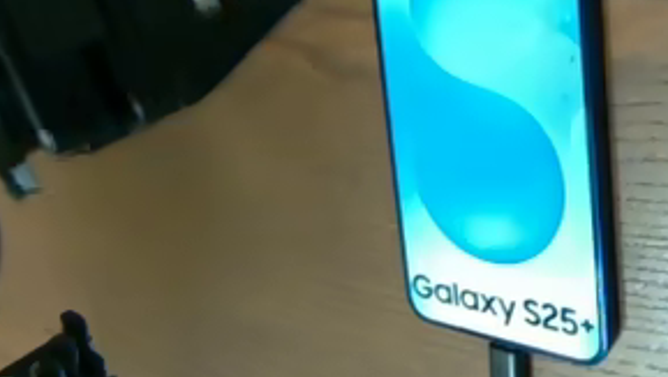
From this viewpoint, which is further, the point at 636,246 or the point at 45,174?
the point at 45,174

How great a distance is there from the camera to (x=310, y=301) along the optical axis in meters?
0.316

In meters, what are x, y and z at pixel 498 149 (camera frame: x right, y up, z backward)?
(0.049, 0.012, -0.219)

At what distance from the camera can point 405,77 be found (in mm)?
236

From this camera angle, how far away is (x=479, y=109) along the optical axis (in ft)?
0.722

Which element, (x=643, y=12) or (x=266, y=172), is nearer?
(x=643, y=12)

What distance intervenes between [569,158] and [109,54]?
4.74 inches

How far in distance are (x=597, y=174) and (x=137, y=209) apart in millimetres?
250

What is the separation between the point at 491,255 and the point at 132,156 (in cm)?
20.7

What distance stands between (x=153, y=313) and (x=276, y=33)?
184 mm

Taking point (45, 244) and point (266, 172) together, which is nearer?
point (266, 172)

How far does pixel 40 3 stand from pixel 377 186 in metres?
0.137

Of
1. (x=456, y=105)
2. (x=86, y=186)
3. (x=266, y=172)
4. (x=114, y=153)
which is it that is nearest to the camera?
(x=456, y=105)

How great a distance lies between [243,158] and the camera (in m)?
0.318

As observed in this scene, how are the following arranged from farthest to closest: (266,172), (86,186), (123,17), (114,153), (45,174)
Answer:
(45,174)
(86,186)
(114,153)
(266,172)
(123,17)

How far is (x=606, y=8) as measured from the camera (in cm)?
19.0

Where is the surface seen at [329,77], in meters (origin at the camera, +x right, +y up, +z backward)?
(-0.001, 0.040, -0.271)

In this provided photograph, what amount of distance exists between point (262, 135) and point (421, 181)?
86 mm

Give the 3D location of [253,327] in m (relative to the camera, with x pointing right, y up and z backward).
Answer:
(-0.034, -0.060, -0.349)

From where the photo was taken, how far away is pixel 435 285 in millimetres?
253

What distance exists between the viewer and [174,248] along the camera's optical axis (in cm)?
37.6

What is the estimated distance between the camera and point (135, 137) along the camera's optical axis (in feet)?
1.219

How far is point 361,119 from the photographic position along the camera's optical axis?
26.6cm
